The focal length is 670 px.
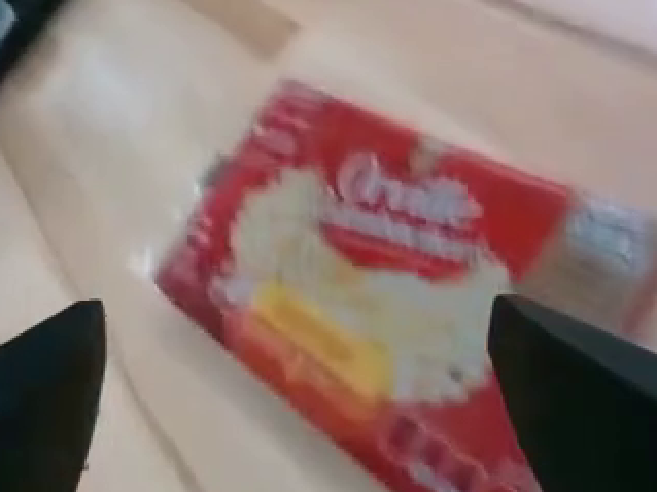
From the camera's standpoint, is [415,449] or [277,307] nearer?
[415,449]

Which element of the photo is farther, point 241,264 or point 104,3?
point 104,3

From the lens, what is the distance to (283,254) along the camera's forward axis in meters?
0.241

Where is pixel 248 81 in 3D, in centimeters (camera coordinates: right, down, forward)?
(-3.8, -7.7, 30.7)

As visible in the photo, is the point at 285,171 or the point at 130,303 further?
the point at 130,303

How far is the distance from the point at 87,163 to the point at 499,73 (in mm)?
217

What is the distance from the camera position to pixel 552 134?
225 mm

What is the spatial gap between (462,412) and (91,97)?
0.918ft

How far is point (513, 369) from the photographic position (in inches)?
4.08

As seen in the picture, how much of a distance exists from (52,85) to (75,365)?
35.6 cm

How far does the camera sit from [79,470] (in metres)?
0.093

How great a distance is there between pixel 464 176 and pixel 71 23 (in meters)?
0.312

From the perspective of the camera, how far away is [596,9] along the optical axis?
0.765 ft

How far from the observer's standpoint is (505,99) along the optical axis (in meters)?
0.238

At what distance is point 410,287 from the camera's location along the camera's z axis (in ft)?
0.687

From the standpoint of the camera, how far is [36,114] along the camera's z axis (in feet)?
1.293

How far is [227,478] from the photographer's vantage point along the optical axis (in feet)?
0.780

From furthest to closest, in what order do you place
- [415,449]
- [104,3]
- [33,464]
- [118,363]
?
[104,3] → [118,363] → [415,449] → [33,464]

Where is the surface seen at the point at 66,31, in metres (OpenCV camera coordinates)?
(-0.169, -0.138, 0.411)

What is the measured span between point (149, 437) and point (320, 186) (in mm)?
120

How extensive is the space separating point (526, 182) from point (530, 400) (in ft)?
0.379

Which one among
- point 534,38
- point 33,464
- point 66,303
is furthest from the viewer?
point 66,303

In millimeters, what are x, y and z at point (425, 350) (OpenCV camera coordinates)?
(28, 30, 201)
